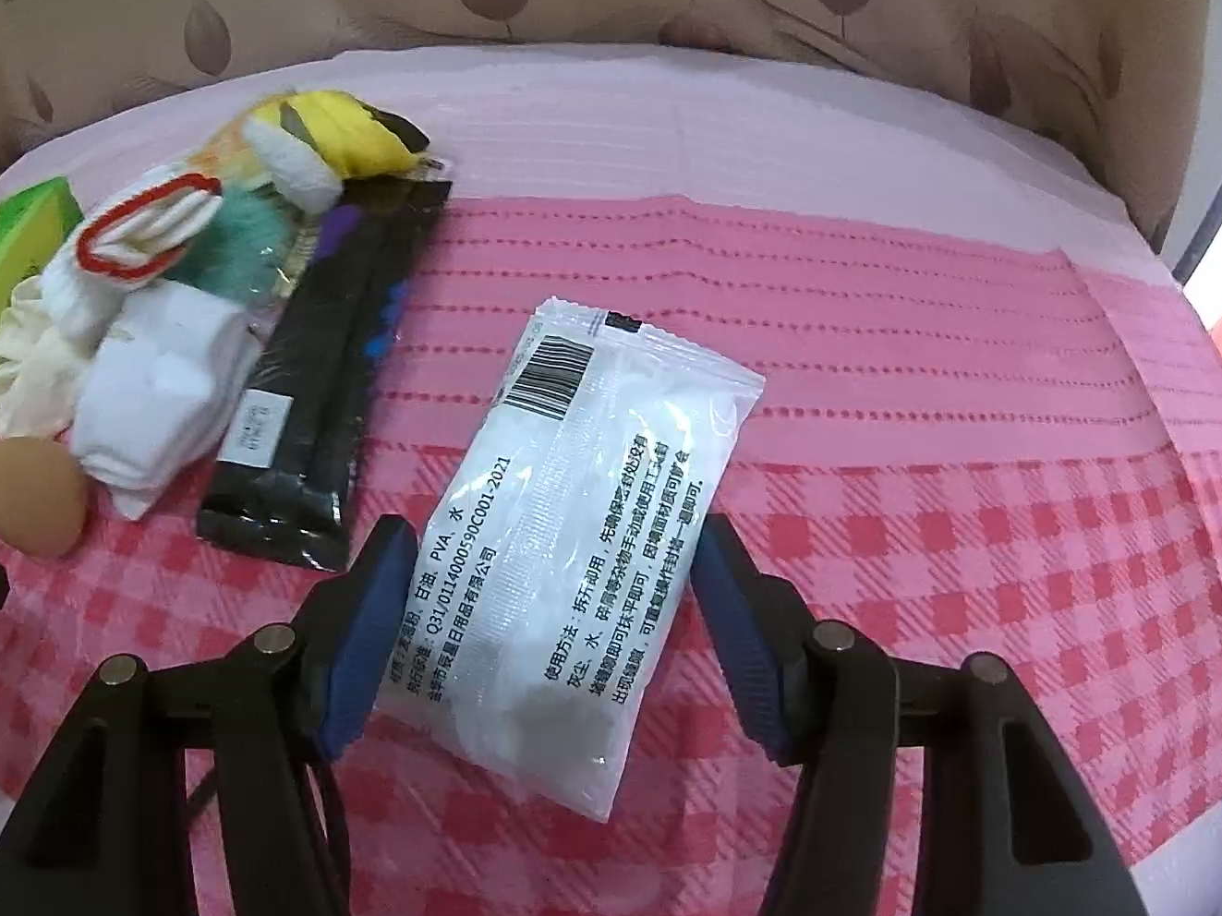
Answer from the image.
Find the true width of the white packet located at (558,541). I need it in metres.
Approx. 0.052m.

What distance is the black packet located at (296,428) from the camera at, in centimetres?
Approx. 15.6cm.

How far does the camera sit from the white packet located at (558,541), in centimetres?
Approx. 11.0cm.

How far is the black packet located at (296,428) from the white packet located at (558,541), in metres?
Approx. 0.091m.

